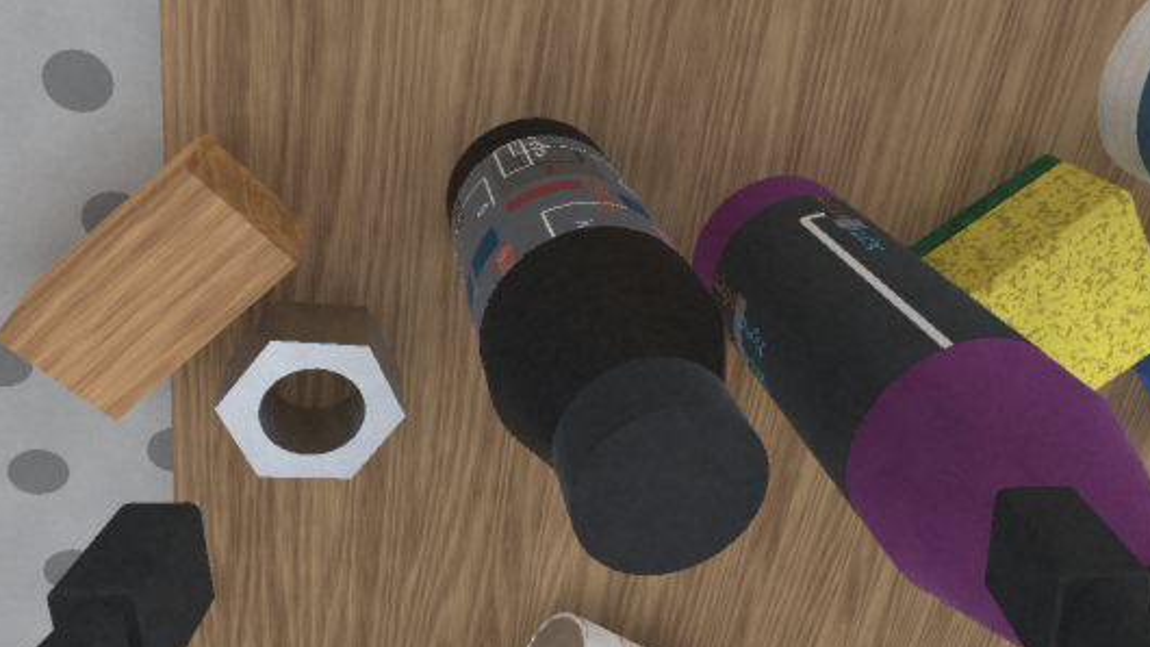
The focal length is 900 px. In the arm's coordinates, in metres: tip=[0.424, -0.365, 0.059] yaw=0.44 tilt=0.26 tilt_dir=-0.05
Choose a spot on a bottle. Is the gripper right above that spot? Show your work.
Bottle: pixel (602, 350)
Spot straight below the gripper: (532, 350)
Error right in the image ≈ 0.009 m
Error up in the image ≈ 0.003 m
Image right, in the arm's axes = (cos(yaw), sin(yaw)) = (cos(0.44), sin(0.44)) = (0.905, 0.426)
Image up, in the arm's axes = (-sin(yaw), cos(yaw)) = (-0.426, 0.905)
Move = error right × image right + error up × image up = 0.009 × (0.905, 0.426) + 0.003 × (-0.426, 0.905) = (0.007, 0.007) m
Target = tip + move = (0.424, -0.365) + (0.007, 0.007) = (0.431, -0.358) m
Length of the move = √(0.007² + 0.007²) = 0.010 m
Lined up (within 0.02 m)? 0.010 < 0.02, so yes
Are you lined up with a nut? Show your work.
Nut: pixel (300, 428)
Spot straight below the gripper: (532, 350)
Error right in the image ≈ -0.050 m
Error up in the image ≈ -0.063 m
Image right, in the arm's axes = (cos(yaw), sin(yaw)) = (cos(0.44), sin(0.44)) = (0.905, 0.426)
Image up, in the arm's axes = (-sin(yaw), cos(yaw)) = (-0.426, 0.905)
Move = error right × image right + error up × image up = -0.050 × (0.905, 0.426) + (-0.063) × (-0.426, 0.905) = (-0.018, -0.078) m
Target = tip + move = (0.424, -0.365) + (-0.018, -0.078) = (0.406, -0.443) m
Length of the move = √((-0.018)² + (-0.078)²) = 0.080 m
Lined up (within 0.02 m)? 0.080 ≥ 0.02, so no
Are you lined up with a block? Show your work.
Block: pixel (155, 278)
Spot straight below the gripper: (532, 350)
Error right in the image ≈ -0.070 m
Error up in the image ≈ -0.009 m (measured parallel to the ground, though from here the point appears above the landing spot)
Image right, in the arm's axes = (cos(yaw), sin(yaw)) = (cos(0.44), sin(0.44)) = (0.905, 0.426)
Image up, in the arm's axes = (-sin(yaw), cos(yaw)) = (-0.426, 0.905)
Move = error right × image right + error up × image up = -0.070 × (0.905, 0.426) + (-0.009) × (-0.426, 0.905) = (-0.060, -0.038) m
Target = tip + move = (0.424, -0.365) + (-0.060, -0.038) = (0.364, -0.403) m
Length of the move = √((-0.060)² + (-0.038)²) = 0.071 m
Lined up (within 0.02 m)? 0.071 ≥ 0.02, so no
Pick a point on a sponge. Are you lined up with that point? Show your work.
Sponge: pixel (1059, 268)
Spot straight below the gripper: (532, 350)
Error right in the image ≈ 0.151 m
Error up in the image ≈ -0.034 m (measured parallel to the ground, though from here the point appears above the landing spot)
Image right, in the arm's axes = (cos(yaw), sin(yaw)) = (cos(0.44), sin(0.44)) = (0.905, 0.426)
Image up, in the arm's axes = (-sin(yaw), cos(yaw)) = (-0.426, 0.905)
Move = error right × image right + error up × image up = 0.151 × (0.905, 0.426) + (-0.034) × (-0.426, 0.905) = (0.151, 0.034) m
Target = tip + move = (0.424, -0.365) + (0.151, 0.034) = (0.575, -0.331) m
Length of the move = √(0.151² + 0.034²) = 0.155 m
Lined up (within 0.02 m)? 0.155 ≥ 0.02, so no
